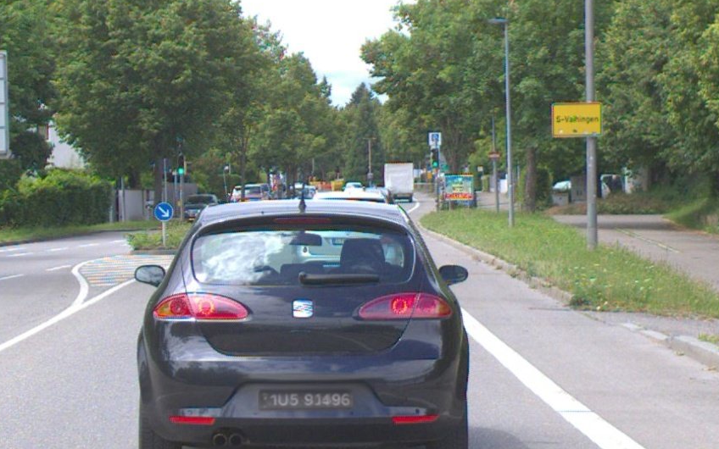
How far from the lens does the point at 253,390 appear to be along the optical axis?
1406 centimetres

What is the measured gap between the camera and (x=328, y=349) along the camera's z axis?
46.3 ft

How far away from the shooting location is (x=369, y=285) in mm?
14883

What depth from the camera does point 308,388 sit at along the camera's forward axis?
14073mm

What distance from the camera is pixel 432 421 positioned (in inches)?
553

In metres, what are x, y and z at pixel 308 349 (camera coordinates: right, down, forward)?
(-0.25, 0.60, 14.01)

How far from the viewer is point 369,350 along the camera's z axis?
46.7 ft

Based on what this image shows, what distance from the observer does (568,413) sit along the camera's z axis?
20.6 meters

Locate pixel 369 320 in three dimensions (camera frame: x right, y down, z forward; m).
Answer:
(0.05, 0.47, 14.20)

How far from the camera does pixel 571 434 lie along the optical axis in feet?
61.0

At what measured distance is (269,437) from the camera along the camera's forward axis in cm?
1405
